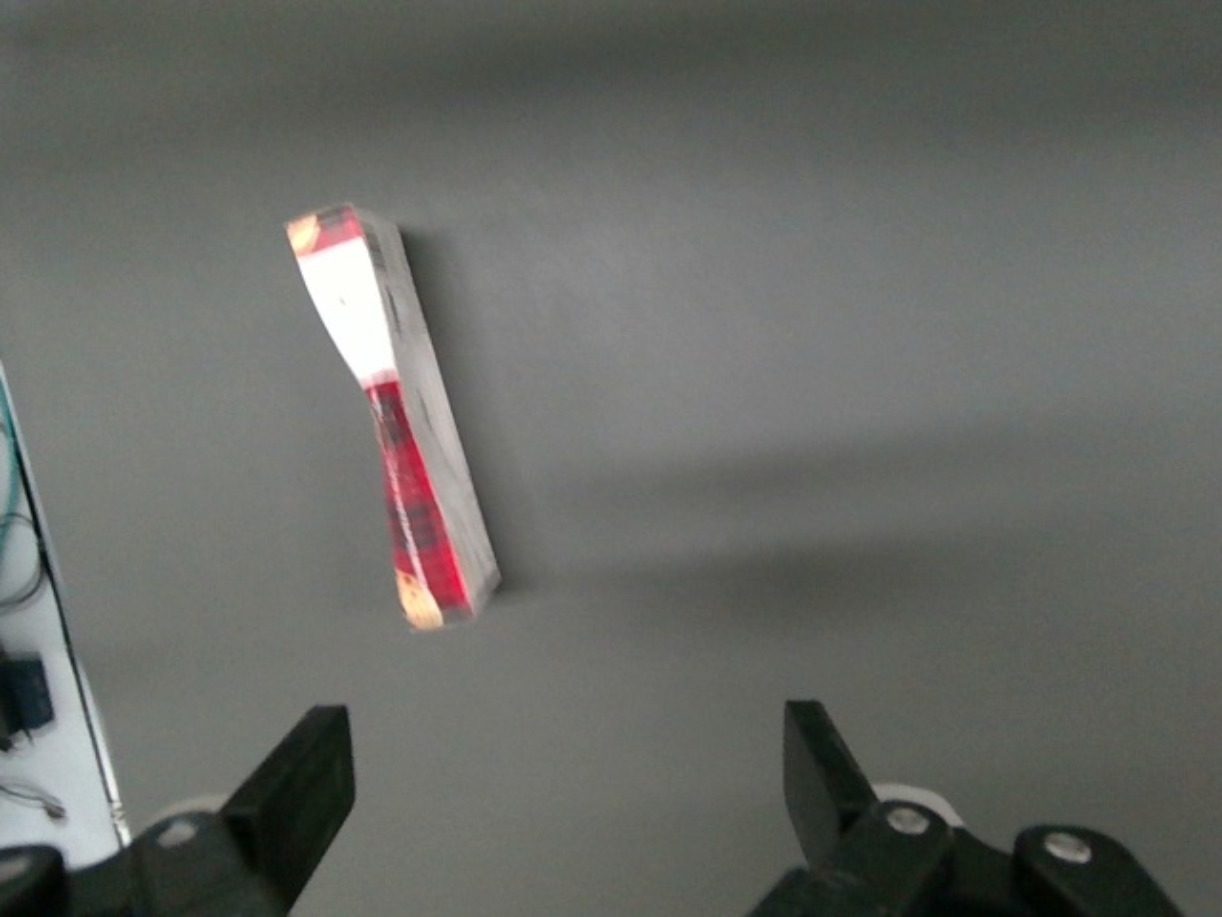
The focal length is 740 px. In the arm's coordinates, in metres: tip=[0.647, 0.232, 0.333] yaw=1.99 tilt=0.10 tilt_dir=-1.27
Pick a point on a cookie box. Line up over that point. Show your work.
Cookie box: pixel (394, 430)
Spot straight below the gripper: (646, 471)
Error right in the picture ≈ -0.136 m
Error up in the picture ≈ 0.036 m
Picture right, in the arm's axes = (cos(yaw), sin(yaw)) = (cos(1.99), sin(1.99)) = (-0.407, 0.913)
Picture up, in the arm's axes = (-sin(yaw), cos(yaw)) = (-0.913, -0.407)
Move = error right × picture right + error up × picture up = -0.136 × (-0.407, 0.913) + 0.036 × (-0.913, -0.407) = (0.022, -0.139) m
Target = tip + move = (0.647, 0.232) + (0.022, -0.139) = (0.669, 0.093) m
Distance to move = √(0.022² + (-0.139)²) = 0.141 m
Lined up before the move (within 0.02 m)? 0.141 ≥ 0.02, so no
